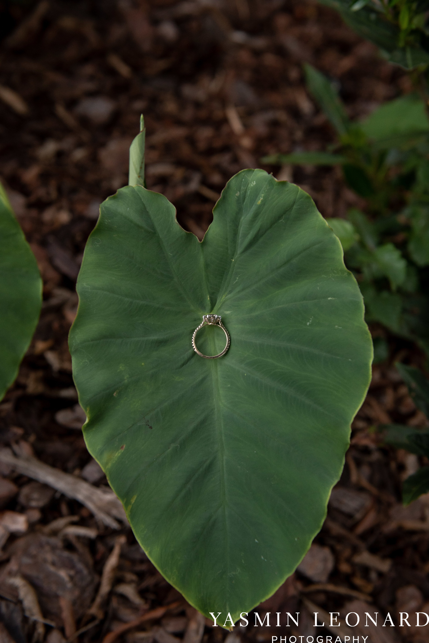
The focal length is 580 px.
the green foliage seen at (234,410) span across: 14.9 cm
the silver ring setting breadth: 1.9 cm
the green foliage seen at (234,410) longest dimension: 22.4 cm
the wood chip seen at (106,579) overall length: 5.5 cm
